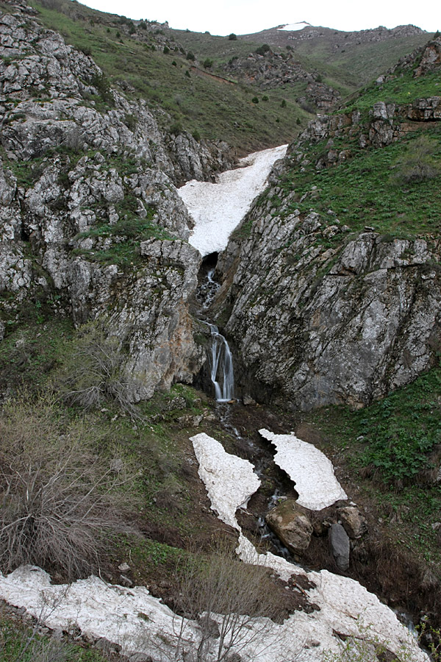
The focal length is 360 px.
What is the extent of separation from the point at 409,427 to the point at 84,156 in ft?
77.7

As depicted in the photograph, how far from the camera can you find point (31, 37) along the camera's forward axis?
94.2 ft

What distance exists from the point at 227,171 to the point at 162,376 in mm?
32356

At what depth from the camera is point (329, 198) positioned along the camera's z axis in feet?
79.8

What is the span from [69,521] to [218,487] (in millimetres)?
6576

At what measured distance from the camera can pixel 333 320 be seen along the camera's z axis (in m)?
19.3

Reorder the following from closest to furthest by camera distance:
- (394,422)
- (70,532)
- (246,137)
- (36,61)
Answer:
(70,532) < (394,422) < (36,61) < (246,137)

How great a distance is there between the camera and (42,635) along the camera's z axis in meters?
6.82

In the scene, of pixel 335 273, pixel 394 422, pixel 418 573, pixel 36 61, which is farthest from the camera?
pixel 36 61

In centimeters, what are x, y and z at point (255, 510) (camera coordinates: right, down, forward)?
(135, 693, 1399)

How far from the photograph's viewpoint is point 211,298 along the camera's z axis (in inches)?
1109

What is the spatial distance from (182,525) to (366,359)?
1158 centimetres

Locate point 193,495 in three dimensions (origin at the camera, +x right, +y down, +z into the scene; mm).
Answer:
(-1012, 6194, 13688)

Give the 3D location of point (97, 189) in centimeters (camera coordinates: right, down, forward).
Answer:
(-747, -858, 2202)

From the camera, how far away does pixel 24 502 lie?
29.9 feet

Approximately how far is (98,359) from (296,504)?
397 inches

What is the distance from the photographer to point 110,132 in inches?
1059

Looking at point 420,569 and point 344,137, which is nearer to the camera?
point 420,569

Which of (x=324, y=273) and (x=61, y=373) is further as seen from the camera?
(x=324, y=273)

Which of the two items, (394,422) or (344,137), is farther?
(344,137)

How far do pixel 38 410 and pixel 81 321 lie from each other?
291 inches

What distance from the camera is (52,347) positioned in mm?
17750

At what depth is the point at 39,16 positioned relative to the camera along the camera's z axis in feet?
123
